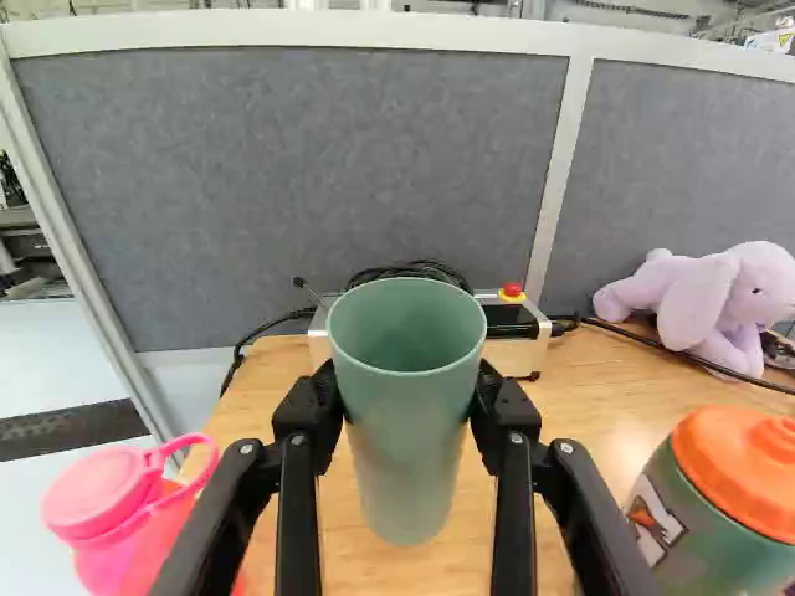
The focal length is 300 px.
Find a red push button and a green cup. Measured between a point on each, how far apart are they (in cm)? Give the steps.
Red push button: at (512, 289), depth ≈ 48.5 cm
Green cup: at (409, 435), depth ≈ 13.3 cm
Difference in the image plane ≈ 19.1 cm
Depth difference = 48.5 - 13.3 = 35.2 cm
Total distance = sqrt(difference in the image plane^2 + depth difference^2) = sqrt(19.1^2 + 35.2^2) = 40.0 cm
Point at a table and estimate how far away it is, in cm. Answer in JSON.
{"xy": [596, 402], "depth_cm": 42.0}
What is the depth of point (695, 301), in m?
0.44
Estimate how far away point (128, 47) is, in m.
0.38
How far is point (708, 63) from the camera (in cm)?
45.6
